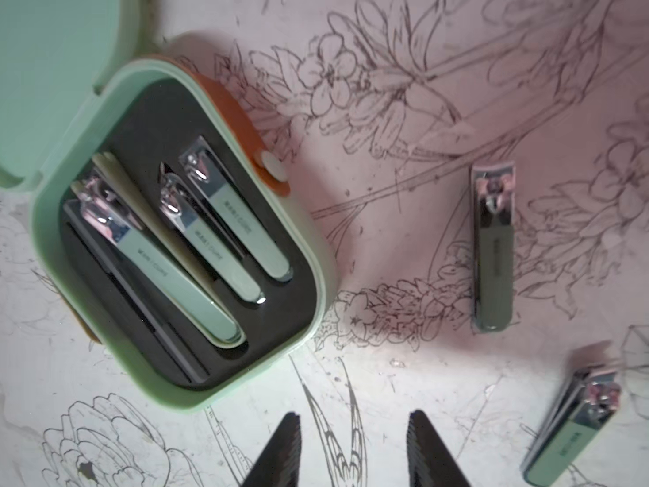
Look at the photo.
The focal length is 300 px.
Quick one: lateral offset from the jaws to the small clipper at (586,406)?
Answer: Maybe 7.9 cm to the right.
Does the end effector need a leftward or rightward shift to align with the rounded-square mint-green plastic case at (40,76)?
Answer: Pretty sure it's left.
If we only count the gripper's forward direction, how far is the small clipper at (586,406) from the fingertips?
Answer: Close to 0.8 cm.
With 4 cm more along my pointing direction, would I still be short of the rounded-square mint-green plastic case at (40,76)? True or false?
Answer: True.
Point the gripper at the rounded-square mint-green plastic case at (40,76): going by the camera picture, up or down?
Answer: In the picture, up.
